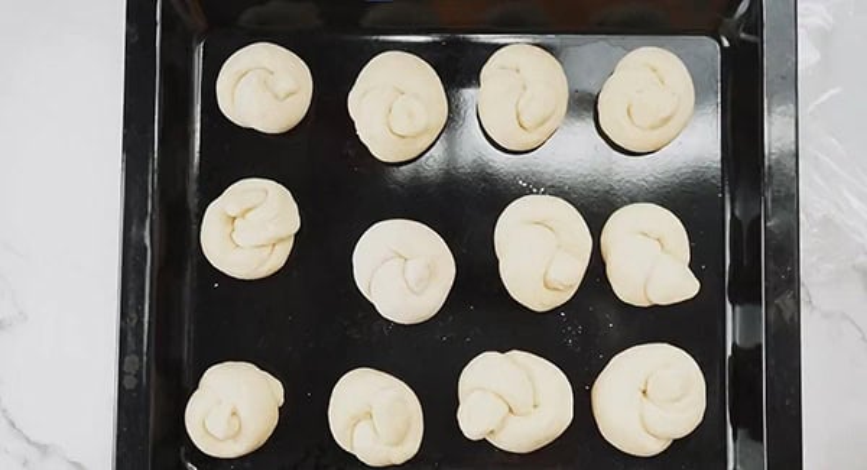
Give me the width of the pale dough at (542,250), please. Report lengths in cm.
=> around 6 centimetres
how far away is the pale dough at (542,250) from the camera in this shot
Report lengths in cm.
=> around 91 centimetres
